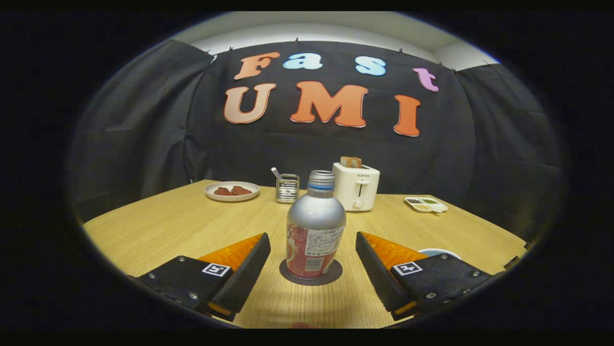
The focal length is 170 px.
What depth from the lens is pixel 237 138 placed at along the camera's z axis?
83.5cm

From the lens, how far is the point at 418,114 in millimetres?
673

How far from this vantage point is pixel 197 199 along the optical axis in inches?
19.33

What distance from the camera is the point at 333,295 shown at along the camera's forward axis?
0.574 feet

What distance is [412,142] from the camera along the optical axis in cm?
70.0

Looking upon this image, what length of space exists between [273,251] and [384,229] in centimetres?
27.0

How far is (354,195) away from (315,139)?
41.5 centimetres

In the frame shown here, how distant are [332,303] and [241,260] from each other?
0.17 m

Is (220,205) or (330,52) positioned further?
(330,52)

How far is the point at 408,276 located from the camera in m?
0.06

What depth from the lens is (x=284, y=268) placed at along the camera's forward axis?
0.760ft

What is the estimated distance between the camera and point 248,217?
417 millimetres

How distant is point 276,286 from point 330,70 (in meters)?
0.96

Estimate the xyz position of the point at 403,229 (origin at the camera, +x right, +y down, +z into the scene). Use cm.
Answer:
(24.7, 16.3, 36.2)

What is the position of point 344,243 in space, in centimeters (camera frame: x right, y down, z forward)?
(7.7, 16.6, 31.8)

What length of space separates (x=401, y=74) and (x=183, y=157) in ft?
4.50

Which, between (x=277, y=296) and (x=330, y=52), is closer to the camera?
(x=277, y=296)

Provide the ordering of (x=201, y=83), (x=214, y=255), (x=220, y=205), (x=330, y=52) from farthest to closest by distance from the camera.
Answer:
(x=201, y=83)
(x=330, y=52)
(x=220, y=205)
(x=214, y=255)

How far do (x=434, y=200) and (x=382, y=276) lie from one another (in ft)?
2.23

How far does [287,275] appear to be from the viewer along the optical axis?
0.705ft

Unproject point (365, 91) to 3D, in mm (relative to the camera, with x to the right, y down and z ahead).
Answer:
(280, -455, 702)

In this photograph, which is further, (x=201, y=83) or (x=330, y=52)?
(x=201, y=83)

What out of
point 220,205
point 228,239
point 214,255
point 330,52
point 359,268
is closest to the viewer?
point 214,255
